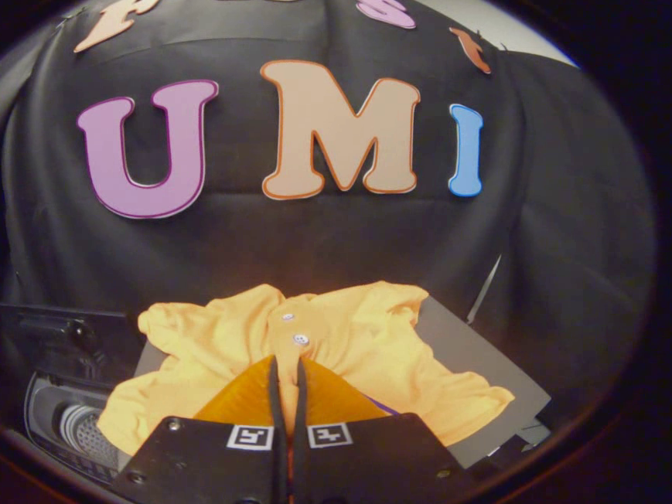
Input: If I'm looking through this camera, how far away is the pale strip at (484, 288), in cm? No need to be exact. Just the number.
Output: 90
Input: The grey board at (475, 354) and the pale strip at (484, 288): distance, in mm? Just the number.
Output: 777
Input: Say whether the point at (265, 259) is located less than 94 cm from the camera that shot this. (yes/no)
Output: yes
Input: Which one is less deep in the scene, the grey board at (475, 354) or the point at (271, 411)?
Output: point at (271, 411)
